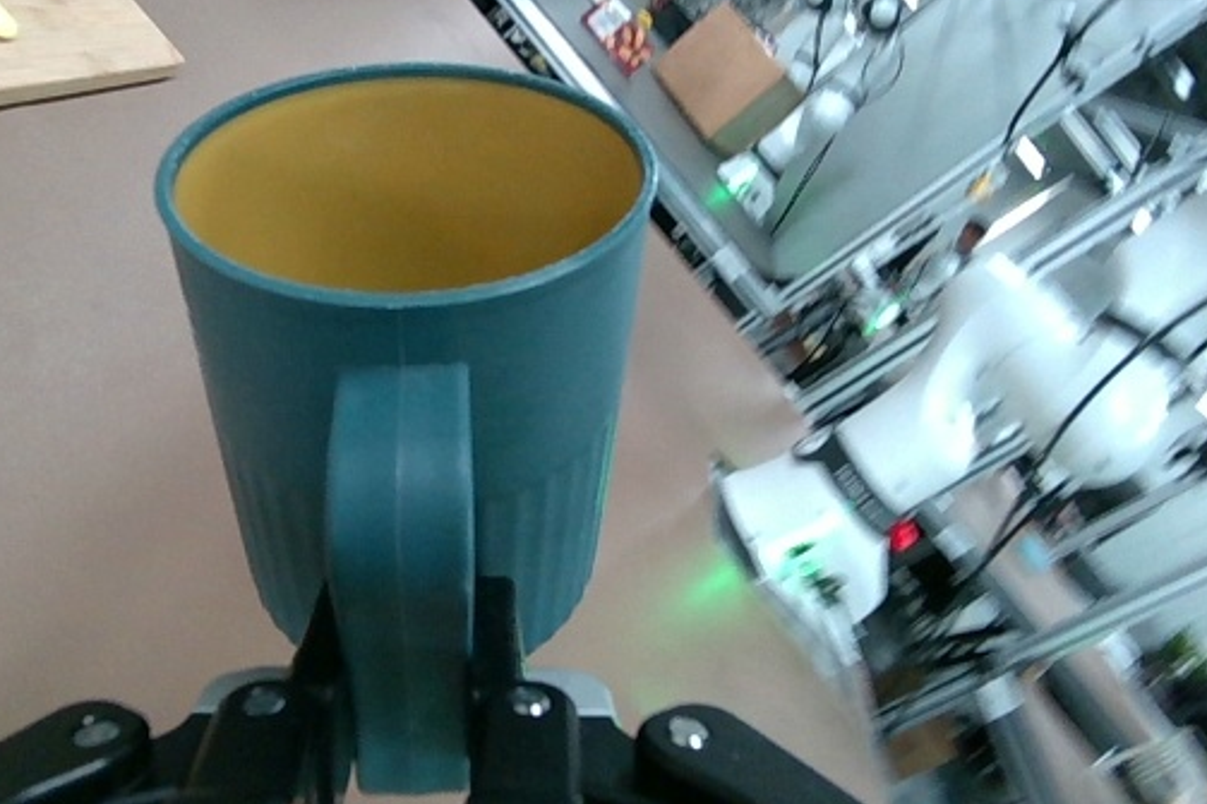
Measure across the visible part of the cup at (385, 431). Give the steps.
Real size ~ 6.7 cm
Edge pixels: (225, 472), (621, 373)
Apparent size = sqrt((621 - 225)**2 + (472 - 373)**2) = 408 px
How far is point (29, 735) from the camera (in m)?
0.109
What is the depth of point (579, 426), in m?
0.144
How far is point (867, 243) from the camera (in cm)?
221.5
